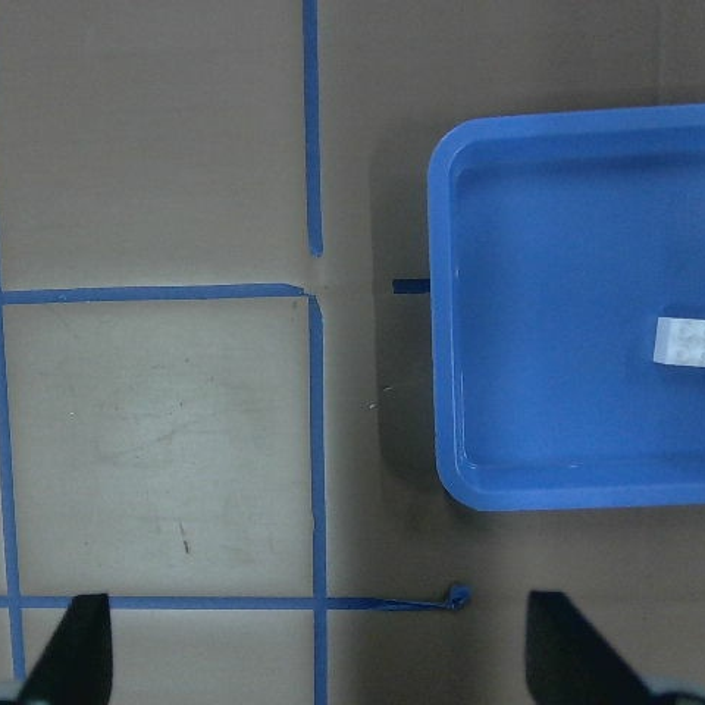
Please give the three-axis offset from the jaws to the white block at 685,341. Use m. Answer: right 0.269 m, then up 0.032 m, then forward 0.313 m
